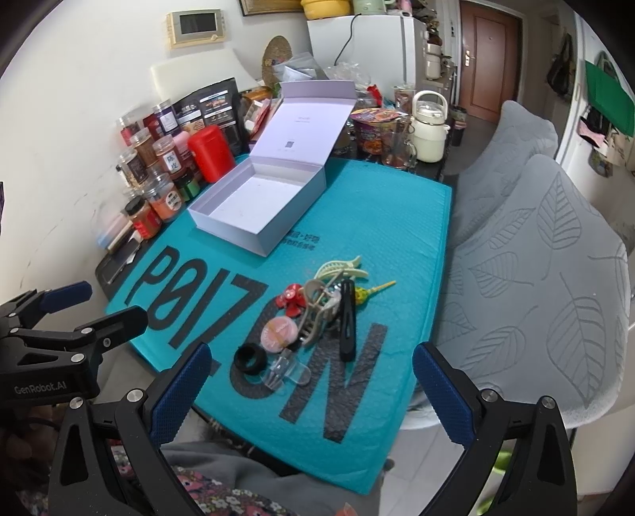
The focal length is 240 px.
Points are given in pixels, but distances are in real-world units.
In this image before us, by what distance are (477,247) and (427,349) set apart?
18.05 inches

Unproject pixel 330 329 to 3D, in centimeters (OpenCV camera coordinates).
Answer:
(2.5, 8.3, 33.7)

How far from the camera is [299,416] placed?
10.45 inches

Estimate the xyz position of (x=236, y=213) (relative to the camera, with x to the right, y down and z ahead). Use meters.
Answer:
(-0.170, -0.129, 0.521)

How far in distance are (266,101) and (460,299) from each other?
2.411ft

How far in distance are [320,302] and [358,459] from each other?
0.676 feet

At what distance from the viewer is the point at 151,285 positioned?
436 millimetres

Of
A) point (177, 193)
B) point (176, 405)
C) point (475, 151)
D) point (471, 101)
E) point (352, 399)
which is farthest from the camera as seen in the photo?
point (471, 101)

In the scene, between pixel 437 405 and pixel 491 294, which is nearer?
pixel 437 405

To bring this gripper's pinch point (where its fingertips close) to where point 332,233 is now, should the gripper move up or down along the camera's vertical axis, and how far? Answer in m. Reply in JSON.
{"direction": "up", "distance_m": 0.103}

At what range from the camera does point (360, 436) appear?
0.236 metres

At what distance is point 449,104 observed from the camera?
2.053 meters

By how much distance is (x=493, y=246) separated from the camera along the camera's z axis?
14.94 inches

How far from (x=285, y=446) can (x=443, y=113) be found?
0.733m

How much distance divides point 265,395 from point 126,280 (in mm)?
447

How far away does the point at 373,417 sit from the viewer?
9.80 inches

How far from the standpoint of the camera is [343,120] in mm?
487

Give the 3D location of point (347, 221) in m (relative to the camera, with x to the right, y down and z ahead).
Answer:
(0.067, -0.094, 0.454)

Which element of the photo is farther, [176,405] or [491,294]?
[491,294]

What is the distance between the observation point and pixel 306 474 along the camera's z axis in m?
0.218

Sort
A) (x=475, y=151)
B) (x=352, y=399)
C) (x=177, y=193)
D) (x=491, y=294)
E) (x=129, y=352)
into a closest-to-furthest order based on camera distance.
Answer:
(x=352, y=399) < (x=491, y=294) < (x=177, y=193) < (x=129, y=352) < (x=475, y=151)

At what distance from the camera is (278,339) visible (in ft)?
1.044

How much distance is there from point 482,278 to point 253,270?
42.5 centimetres

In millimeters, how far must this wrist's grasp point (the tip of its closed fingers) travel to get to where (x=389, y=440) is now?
208

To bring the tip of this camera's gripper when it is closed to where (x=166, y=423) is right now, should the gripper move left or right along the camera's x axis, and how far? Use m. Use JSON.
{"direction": "left", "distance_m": 0.052}

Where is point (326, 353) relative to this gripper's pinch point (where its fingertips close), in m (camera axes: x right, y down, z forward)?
(0.018, 0.075, 0.188)

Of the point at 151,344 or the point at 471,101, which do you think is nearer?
the point at 151,344
